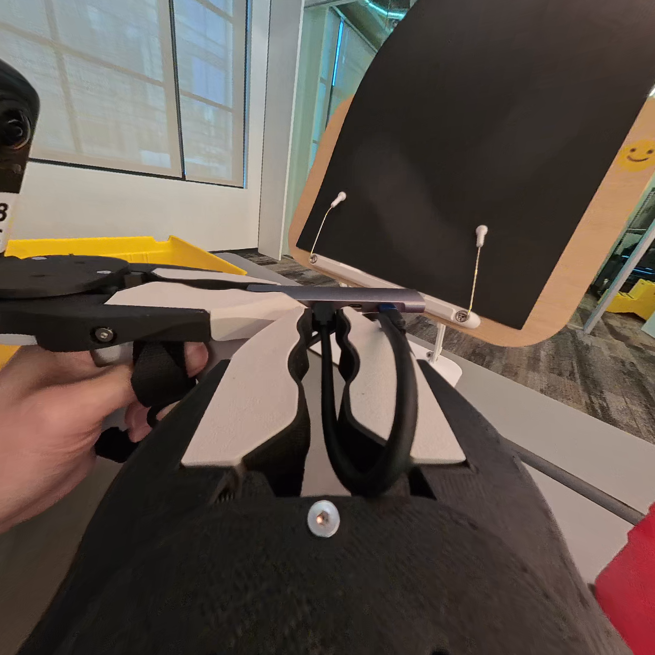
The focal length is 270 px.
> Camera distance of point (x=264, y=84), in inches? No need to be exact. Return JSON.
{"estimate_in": 114}
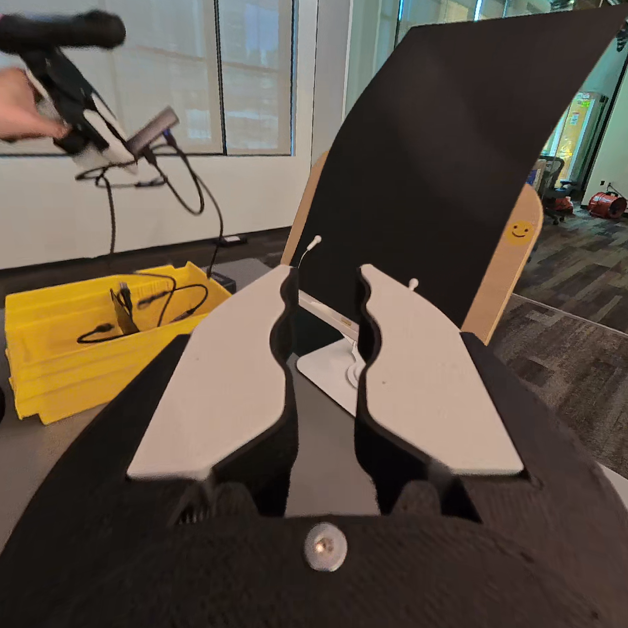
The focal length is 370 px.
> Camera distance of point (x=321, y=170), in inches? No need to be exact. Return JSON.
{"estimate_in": 21}
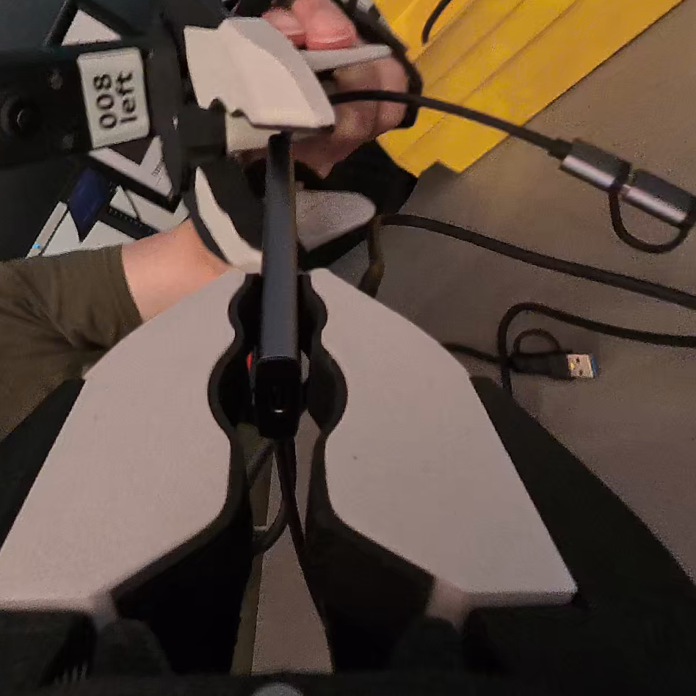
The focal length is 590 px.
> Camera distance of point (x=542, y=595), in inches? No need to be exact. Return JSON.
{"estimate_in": 3}
